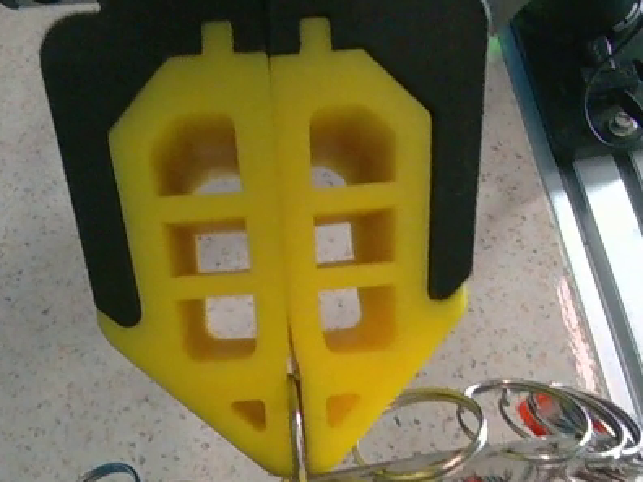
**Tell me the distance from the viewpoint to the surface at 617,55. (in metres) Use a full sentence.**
The range from the camera to the surface at 617,55 is 0.371 metres.

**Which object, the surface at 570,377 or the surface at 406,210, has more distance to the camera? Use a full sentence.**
Between the surface at 570,377 and the surface at 406,210, the one lying at greater depth is the surface at 570,377.

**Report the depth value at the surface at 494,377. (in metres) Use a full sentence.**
Measured from the camera, the surface at 494,377 is 0.305 metres away.

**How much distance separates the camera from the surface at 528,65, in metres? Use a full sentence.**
From the viewpoint of this photo, the surface at 528,65 is 0.386 metres away.

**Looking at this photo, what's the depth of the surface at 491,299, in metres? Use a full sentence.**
The depth of the surface at 491,299 is 0.325 metres.

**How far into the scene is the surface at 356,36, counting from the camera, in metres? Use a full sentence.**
Measured from the camera, the surface at 356,36 is 0.076 metres away.

